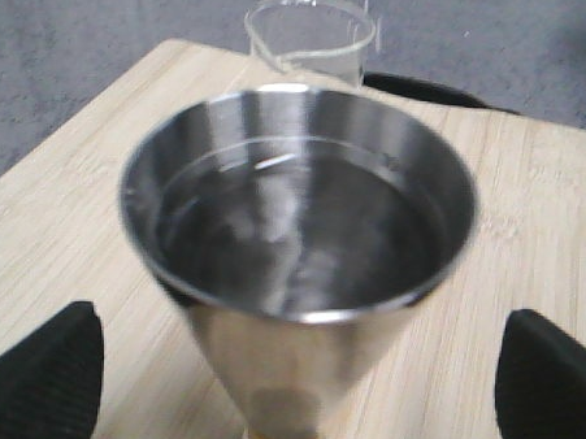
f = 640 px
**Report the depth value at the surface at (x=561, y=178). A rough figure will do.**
About 27 centimetres.

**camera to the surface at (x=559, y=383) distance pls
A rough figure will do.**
Looks like 9 centimetres.

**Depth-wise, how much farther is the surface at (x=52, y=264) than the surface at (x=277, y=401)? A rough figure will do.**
The surface at (x=52, y=264) is 12 centimetres farther back.

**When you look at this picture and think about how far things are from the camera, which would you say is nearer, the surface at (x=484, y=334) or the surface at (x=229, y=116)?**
Looks like the surface at (x=229, y=116).

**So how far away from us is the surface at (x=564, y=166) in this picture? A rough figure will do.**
It's 28 centimetres away.

